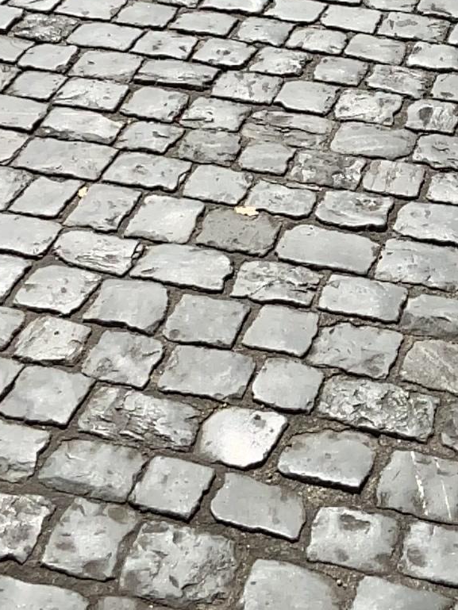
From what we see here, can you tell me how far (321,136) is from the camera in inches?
107

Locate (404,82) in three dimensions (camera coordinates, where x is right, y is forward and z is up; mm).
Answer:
(400, 2851, 507)

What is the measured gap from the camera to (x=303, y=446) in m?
2.07

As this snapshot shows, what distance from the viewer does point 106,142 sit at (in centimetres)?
272

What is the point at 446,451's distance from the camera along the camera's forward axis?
2.04m

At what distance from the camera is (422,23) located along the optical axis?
3.05m

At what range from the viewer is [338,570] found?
6.21 feet

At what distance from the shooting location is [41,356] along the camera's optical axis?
7.36 feet

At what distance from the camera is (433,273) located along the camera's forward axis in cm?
236

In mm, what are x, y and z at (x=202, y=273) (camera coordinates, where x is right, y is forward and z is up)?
(-50, 2390, 60)

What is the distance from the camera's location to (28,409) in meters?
2.15
